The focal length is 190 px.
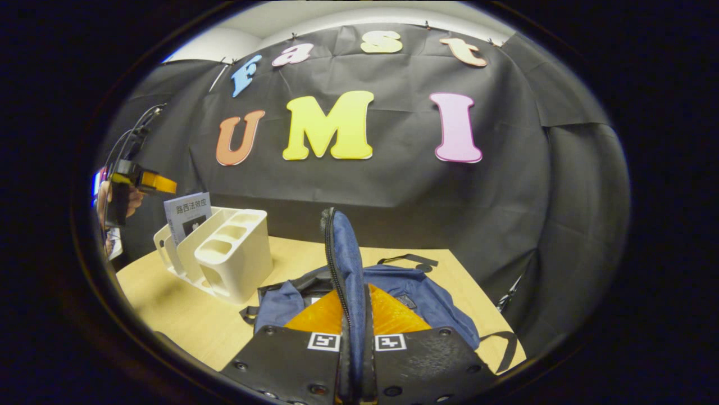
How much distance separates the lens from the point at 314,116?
58.2 cm

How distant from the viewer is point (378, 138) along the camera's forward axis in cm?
57.5

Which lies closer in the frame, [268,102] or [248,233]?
[248,233]

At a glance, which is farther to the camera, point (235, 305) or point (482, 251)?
point (482, 251)

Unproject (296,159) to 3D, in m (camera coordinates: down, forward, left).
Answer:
(-0.260, 0.642, 0.226)

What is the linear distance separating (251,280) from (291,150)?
1.758 feet

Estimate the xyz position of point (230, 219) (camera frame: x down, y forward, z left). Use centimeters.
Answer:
(-0.3, 41.8, 34.4)

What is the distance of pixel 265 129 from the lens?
2.001 feet

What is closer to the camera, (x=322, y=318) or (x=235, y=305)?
(x=322, y=318)

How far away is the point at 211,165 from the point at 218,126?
22.8 centimetres

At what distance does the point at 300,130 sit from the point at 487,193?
0.73 meters

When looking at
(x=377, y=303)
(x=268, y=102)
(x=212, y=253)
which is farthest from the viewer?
(x=268, y=102)

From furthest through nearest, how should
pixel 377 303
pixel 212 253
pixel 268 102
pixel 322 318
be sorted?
pixel 268 102 > pixel 212 253 > pixel 377 303 > pixel 322 318

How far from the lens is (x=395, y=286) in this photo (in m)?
0.40

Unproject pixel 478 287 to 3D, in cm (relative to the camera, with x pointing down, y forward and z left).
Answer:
(22.8, 42.6, -36.3)

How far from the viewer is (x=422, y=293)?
1.245 ft

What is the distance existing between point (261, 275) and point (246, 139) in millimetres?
636

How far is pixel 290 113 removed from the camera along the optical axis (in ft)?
1.91

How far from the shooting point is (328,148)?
2.022ft

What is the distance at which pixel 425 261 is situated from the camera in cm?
60.4

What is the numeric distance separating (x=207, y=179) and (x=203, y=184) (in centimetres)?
4.8

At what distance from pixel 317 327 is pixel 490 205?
0.69 metres

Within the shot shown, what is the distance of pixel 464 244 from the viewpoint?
62.2 centimetres
